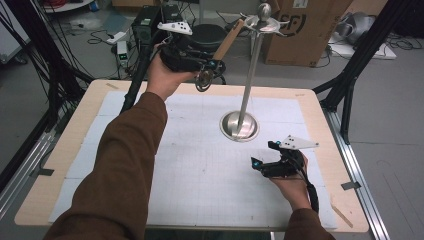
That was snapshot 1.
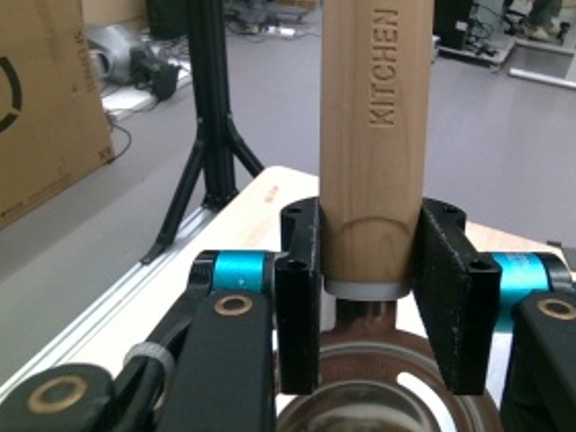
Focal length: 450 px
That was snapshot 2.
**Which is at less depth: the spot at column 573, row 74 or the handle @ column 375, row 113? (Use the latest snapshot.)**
The handle @ column 375, row 113.

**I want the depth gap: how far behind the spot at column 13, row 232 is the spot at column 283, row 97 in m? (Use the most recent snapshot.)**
0.77 meters.

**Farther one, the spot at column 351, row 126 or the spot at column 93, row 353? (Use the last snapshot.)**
The spot at column 93, row 353.

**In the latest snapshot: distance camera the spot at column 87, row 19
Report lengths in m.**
2.53 meters.

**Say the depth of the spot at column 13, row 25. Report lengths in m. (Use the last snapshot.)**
1.31 meters.

